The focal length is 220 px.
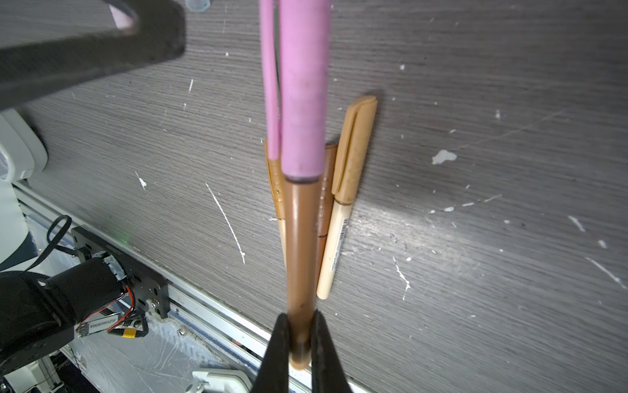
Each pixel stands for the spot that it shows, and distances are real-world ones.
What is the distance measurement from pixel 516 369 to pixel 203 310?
284 mm

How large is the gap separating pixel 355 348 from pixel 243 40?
0.236 meters

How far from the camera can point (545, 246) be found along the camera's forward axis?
112 mm

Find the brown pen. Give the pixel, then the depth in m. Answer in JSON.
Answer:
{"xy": [301, 245], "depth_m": 0.071}

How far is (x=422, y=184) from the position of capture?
12.8 centimetres

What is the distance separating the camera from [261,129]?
0.161m

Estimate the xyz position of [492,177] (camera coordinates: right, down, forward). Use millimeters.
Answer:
(99, -11, 113)

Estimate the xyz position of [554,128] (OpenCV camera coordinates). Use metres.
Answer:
(0.114, -0.030, 0.098)

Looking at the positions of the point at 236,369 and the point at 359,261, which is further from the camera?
the point at 236,369

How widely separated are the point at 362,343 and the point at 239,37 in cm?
23.4

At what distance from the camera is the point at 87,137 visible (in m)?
0.261

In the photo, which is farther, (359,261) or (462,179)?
(359,261)

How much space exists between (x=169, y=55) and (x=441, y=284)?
0.587 feet

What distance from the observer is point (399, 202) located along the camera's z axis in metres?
0.136

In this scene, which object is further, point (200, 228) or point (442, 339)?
point (200, 228)

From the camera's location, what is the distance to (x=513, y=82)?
99 millimetres

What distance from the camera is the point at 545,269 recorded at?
0.115 m

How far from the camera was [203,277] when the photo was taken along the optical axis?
248 millimetres
